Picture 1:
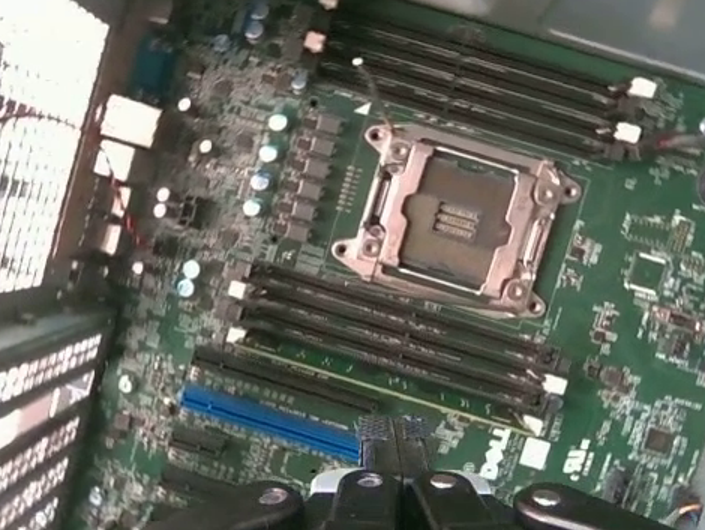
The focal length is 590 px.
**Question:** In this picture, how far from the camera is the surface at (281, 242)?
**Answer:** 28.5 centimetres.

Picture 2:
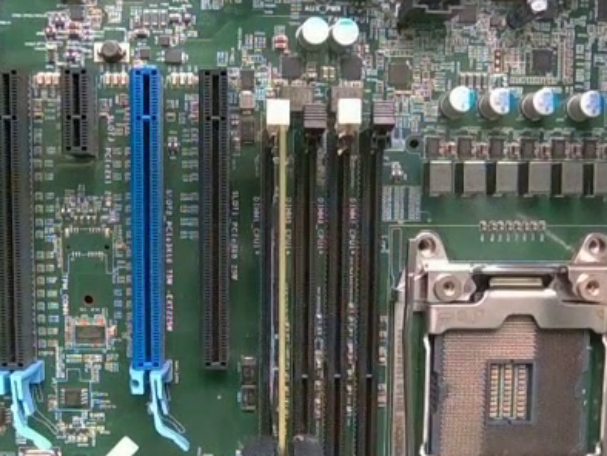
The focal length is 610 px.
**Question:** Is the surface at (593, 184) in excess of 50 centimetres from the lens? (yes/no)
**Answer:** No.

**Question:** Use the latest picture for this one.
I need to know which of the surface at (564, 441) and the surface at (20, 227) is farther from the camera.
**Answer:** The surface at (564, 441).

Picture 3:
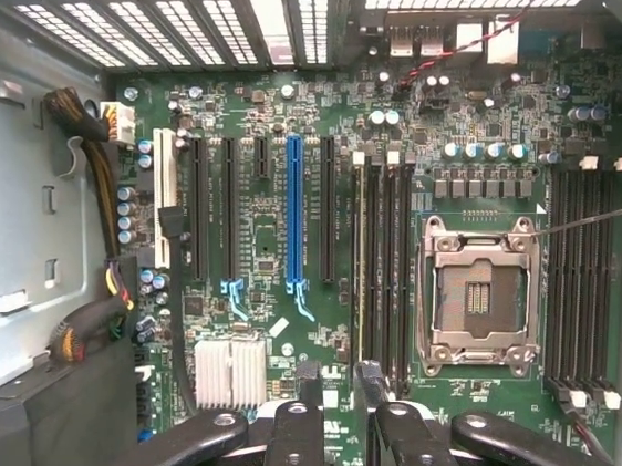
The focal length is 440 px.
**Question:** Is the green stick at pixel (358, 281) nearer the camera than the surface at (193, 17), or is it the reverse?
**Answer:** The surface at (193, 17).

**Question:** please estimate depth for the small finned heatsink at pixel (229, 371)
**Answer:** 28.2 centimetres.

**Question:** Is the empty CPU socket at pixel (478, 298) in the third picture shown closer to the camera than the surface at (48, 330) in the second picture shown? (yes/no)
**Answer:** No.

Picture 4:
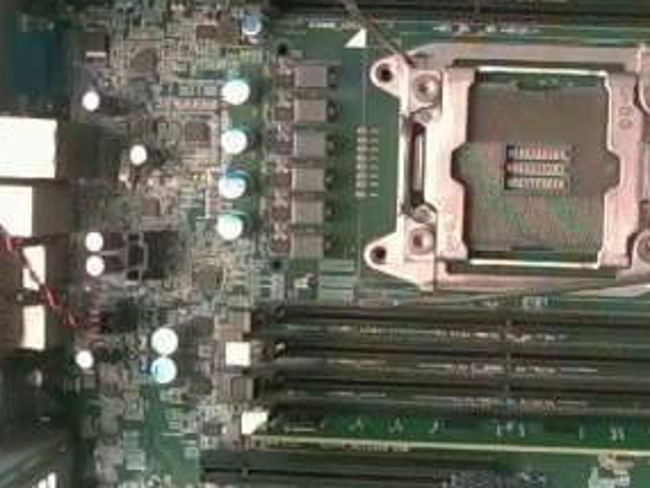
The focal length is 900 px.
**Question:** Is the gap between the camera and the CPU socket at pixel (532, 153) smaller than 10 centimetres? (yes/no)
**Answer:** No.

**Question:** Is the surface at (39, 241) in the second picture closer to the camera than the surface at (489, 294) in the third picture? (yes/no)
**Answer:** Yes.

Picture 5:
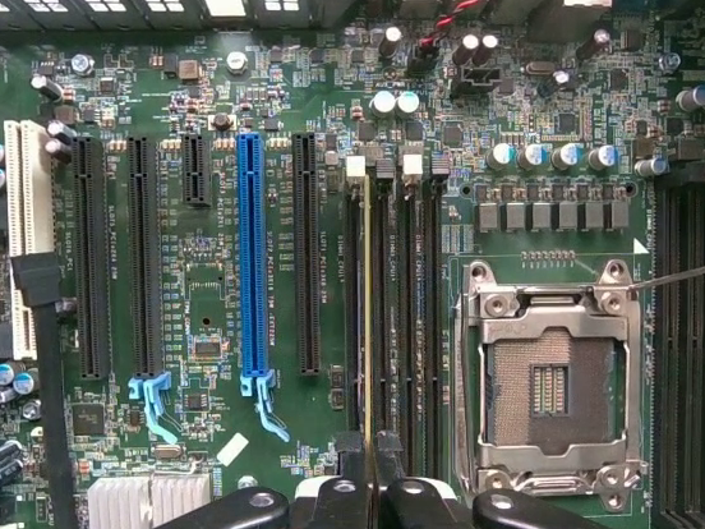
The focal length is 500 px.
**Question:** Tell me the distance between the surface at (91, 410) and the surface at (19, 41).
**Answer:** 14.6 centimetres.

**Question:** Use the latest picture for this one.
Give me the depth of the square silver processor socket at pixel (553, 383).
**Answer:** 20.3 centimetres.

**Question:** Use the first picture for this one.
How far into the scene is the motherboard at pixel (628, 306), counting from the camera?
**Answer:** 27.8 centimetres.

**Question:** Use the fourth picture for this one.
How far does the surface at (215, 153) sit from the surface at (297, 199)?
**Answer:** 3.0 centimetres.

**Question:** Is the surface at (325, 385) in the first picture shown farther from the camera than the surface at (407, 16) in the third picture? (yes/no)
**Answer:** Yes.

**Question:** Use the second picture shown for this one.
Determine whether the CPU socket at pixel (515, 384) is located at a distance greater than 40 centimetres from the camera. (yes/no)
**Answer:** No.

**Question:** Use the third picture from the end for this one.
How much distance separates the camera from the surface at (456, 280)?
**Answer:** 27.7 centimetres.

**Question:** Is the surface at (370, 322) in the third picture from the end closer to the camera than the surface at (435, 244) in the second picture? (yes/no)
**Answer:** No.

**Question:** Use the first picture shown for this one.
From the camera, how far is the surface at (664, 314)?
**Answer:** 27.3 centimetres.

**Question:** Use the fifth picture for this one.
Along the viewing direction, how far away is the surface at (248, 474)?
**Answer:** 19.7 centimetres.

